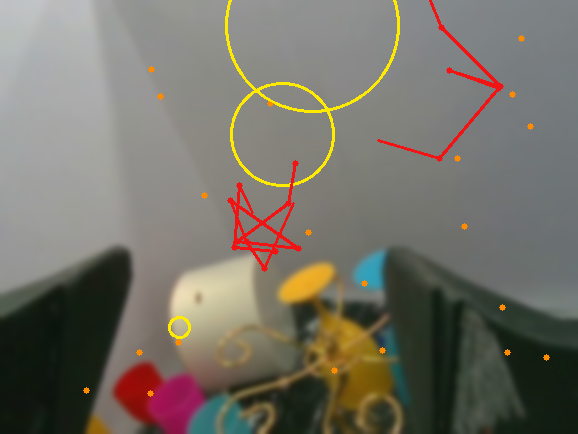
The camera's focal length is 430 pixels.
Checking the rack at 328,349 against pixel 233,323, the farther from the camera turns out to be pixel 233,323.
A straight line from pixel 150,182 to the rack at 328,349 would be 719 mm long.
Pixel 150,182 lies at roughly 989 mm from the camera.
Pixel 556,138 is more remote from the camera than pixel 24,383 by 554 mm.
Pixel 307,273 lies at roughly 535 mm from the camera.
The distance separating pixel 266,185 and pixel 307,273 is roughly 504 mm.
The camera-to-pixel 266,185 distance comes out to 1011 mm.
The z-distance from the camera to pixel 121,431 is 895 mm.
